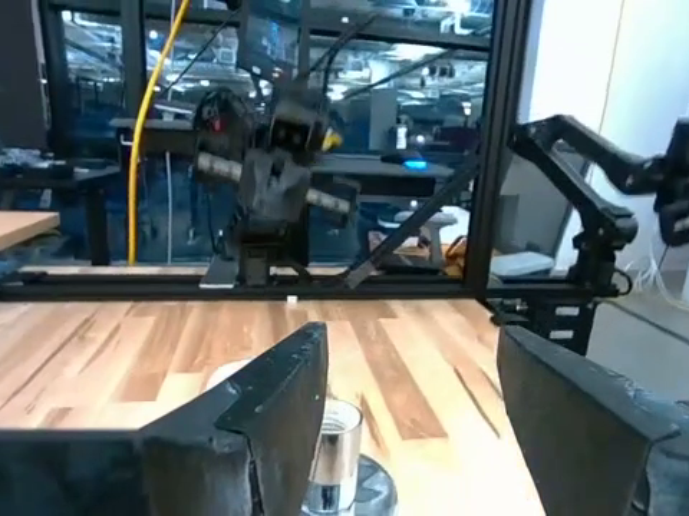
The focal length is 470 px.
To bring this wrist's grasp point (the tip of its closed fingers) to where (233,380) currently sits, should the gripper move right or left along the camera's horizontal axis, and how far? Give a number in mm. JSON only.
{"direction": "left", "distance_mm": 32}

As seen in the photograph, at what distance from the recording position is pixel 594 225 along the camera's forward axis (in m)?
0.83

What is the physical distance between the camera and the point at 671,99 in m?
3.09

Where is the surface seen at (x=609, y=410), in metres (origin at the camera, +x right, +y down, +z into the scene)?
(0.036, 0.021, 0.062)

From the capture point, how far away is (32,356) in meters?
0.51

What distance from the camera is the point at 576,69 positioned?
2975 millimetres

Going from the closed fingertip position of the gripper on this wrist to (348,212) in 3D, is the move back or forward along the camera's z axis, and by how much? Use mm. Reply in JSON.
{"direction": "forward", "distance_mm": 432}

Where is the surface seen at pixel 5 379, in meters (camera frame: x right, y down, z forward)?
(-0.334, 0.120, 0.464)

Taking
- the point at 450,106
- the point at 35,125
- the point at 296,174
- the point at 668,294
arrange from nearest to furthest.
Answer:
the point at 296,174, the point at 35,125, the point at 450,106, the point at 668,294

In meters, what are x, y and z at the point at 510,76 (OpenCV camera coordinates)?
(0.247, -0.270, 0.683)

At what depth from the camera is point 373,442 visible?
0.40 metres

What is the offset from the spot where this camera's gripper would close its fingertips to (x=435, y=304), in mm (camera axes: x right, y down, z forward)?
(133, 55, 632)

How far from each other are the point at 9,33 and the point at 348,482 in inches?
107.09

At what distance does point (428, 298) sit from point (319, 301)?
0.18 metres

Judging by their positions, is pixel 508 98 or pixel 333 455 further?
pixel 508 98

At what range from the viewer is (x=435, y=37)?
288.4cm

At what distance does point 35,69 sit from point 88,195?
2.706 feet

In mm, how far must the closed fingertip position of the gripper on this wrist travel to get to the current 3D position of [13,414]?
439

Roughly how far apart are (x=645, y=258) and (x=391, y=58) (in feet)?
8.19

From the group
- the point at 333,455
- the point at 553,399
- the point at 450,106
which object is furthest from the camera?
the point at 450,106

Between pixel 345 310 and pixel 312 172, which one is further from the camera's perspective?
pixel 345 310

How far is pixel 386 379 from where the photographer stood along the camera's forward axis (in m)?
0.50

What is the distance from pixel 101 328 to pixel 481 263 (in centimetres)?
56.8

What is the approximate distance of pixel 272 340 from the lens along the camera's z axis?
57.8 cm

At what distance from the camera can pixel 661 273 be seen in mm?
3529

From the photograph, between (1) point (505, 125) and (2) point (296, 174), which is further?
(1) point (505, 125)

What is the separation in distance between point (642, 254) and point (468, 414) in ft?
12.48
